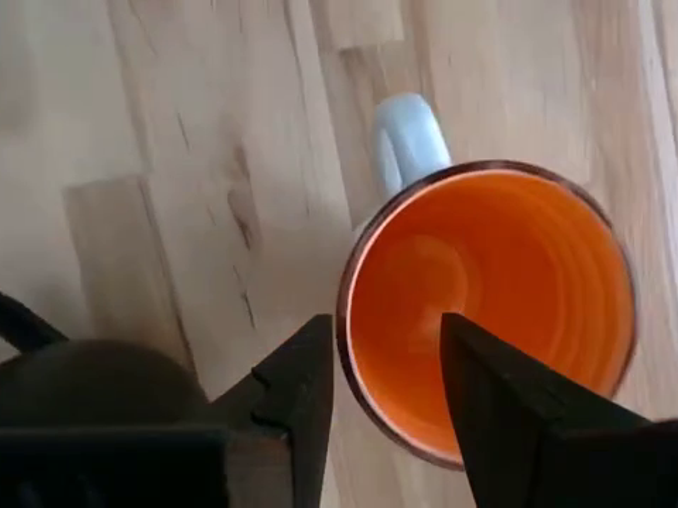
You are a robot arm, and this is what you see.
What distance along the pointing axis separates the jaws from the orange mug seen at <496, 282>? 8.9 cm
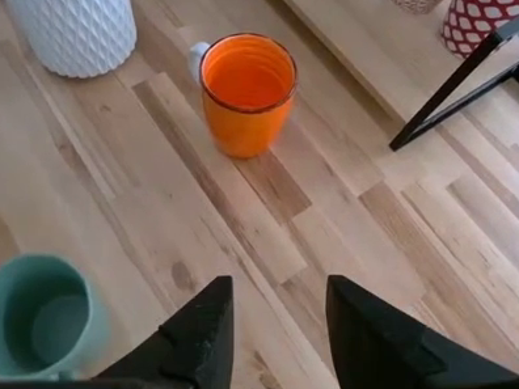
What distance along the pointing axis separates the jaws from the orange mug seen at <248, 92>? 34.9 cm
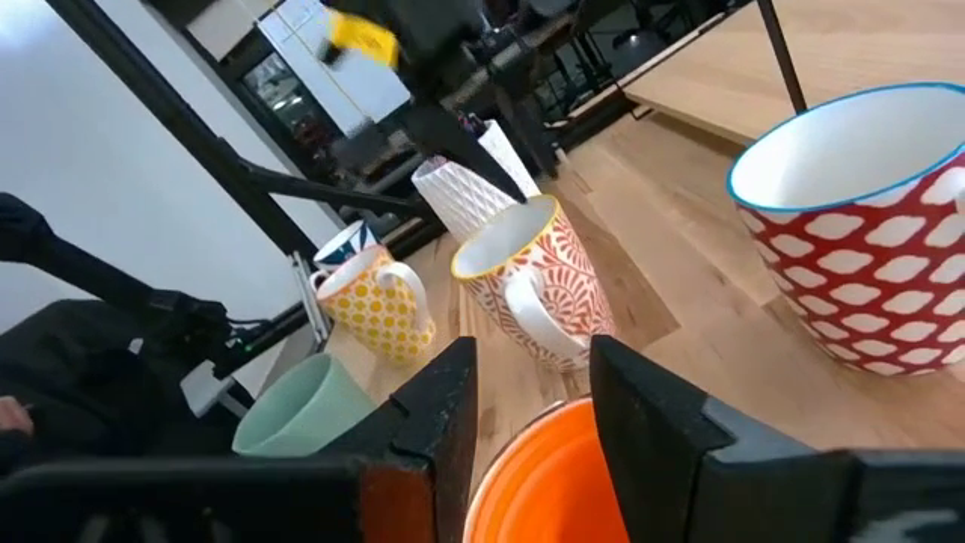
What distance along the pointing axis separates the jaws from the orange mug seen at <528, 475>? 4.3 cm
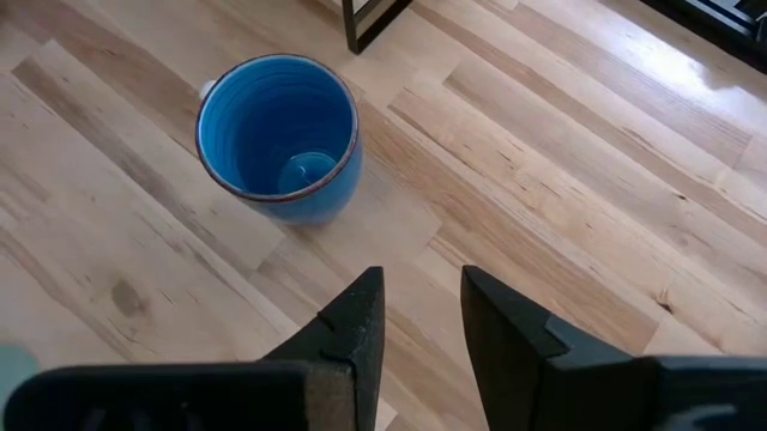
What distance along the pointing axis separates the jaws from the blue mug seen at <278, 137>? 18.1 cm
